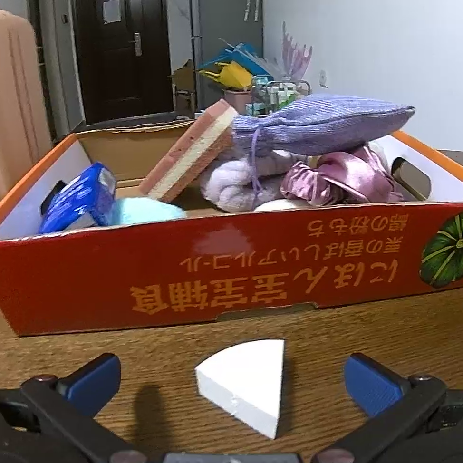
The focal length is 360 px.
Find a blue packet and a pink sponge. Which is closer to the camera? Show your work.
Blue packet: at (79, 201), depth ≈ 20.8 cm
Pink sponge: at (193, 151), depth ≈ 27.9 cm
Compare the depths: 20.8 < 27.9
Closer to the camera: blue packet
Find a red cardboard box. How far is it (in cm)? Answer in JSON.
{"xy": [217, 270], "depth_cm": 18.0}
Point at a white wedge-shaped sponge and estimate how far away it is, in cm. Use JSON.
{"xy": [247, 382], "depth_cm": 14.7}
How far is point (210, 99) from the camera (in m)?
2.63
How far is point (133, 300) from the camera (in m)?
0.19
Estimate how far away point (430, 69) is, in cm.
80.9
